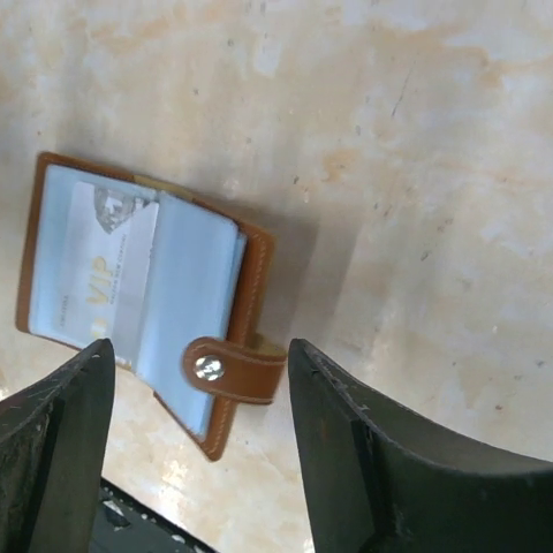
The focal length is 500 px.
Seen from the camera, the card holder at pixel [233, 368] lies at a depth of 18.1cm.
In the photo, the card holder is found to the right of the gripper.
